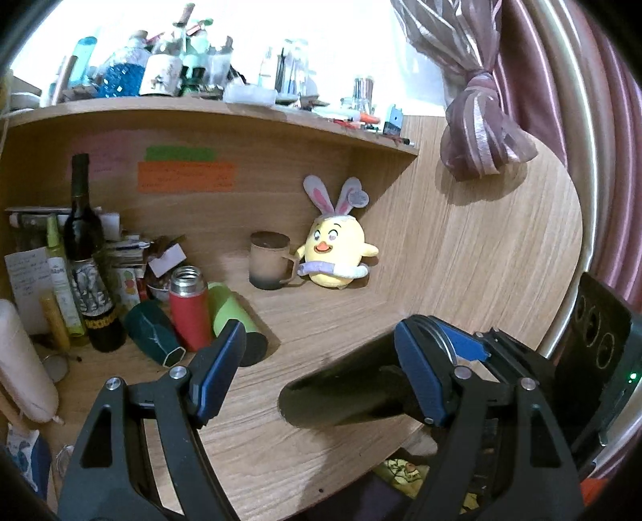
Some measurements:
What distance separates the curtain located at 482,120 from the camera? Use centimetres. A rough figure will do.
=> about 26 cm
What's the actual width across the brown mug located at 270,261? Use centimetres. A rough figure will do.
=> about 10 cm
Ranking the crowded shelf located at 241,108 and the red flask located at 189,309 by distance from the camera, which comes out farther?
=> the red flask
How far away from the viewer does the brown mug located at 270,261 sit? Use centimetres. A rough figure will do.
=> about 52 cm
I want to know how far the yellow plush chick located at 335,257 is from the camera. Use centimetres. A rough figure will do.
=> about 55 cm
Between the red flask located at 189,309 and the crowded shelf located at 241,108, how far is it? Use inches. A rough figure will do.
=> about 11 in
